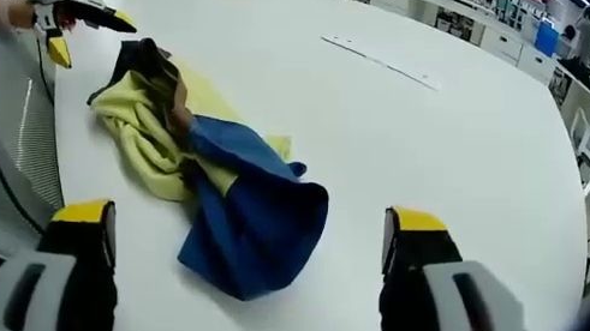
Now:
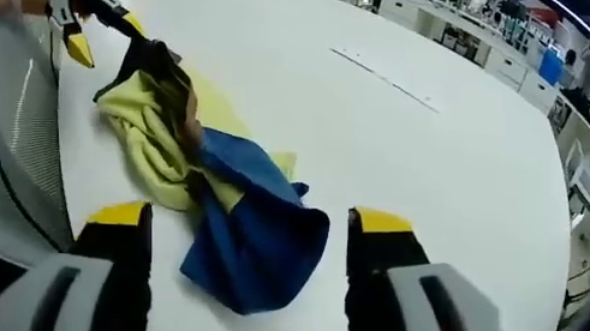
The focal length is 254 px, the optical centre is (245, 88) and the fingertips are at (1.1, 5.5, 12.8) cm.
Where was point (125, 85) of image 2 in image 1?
[117, 86]
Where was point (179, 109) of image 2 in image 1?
[170, 101]
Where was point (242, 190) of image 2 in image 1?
[235, 172]
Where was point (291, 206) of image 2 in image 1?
[286, 182]
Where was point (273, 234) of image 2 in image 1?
[270, 214]
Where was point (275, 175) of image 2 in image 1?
[269, 155]
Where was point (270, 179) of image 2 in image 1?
[264, 158]
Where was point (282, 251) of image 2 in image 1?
[282, 231]
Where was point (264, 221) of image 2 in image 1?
[261, 201]
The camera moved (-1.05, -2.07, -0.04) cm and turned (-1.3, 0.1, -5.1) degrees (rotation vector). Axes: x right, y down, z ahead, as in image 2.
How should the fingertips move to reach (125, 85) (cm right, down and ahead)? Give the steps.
Match in image 1: (117, 86)
Lens distortion: too large to triangulate
Depth by eye ≈ 28.5 cm
Right of the camera ≈ -14.6 cm
Down from the camera ≈ -0.4 cm
Offset = (right, down, depth) - fingertips = (-14.6, -0.4, 28.5) - (1.1, 5.5, 12.8) = (-15.7, -5.9, 15.7) cm
Between the fingers? no
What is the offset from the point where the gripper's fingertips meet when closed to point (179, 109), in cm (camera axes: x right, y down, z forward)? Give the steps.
Match in image 1: (170, 101)
Lens distortion: small
Without the rotation = (170, 101) rotated by (1.3, -0.1, 5.1) degrees = (169, 89)
Disparity in y = 89 - 109 = -20 px
Pixels from centre = 89 - 88 = 1 px
Depth = (focal length · move down - pixels from centre · move ahead) / disparity = (254 · (-2.07) - 1 · (-0.04)) / (-20) = (-525.78 - (-0.04)) / (-20) = -525.74 / (-20) = 26.3 cm
Right of the camera ≈ -7.0 cm
Down from the camera ≈ 2.2 cm
Offset = (right, down, depth) - fingertips = (-7.0, 2.2, 26.3) - (1.1, 5.5, 12.8) = (-8.1, -3.3, 13.5) cm
Between the fingers? no
